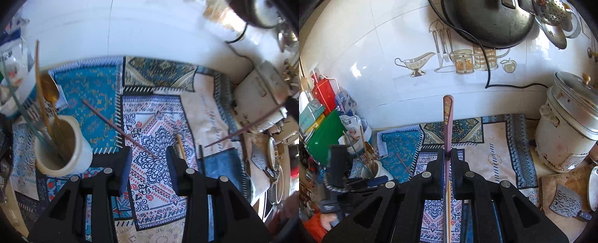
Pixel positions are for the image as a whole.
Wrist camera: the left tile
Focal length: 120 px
depth check: the white utensil crock at x=62, y=147 vs the tan chopstick at x=181, y=147, which is farther Answer: the tan chopstick
depth check: the spot at x=132, y=87 vs the spot at x=238, y=76, which is farther Answer: the spot at x=238, y=76
depth check: the spot at x=87, y=166 vs the spot at x=146, y=158, which is farther Answer: the spot at x=146, y=158
If I'm looking through this camera, how far away is the spot at x=57, y=82? Answer: 23.8 centimeters
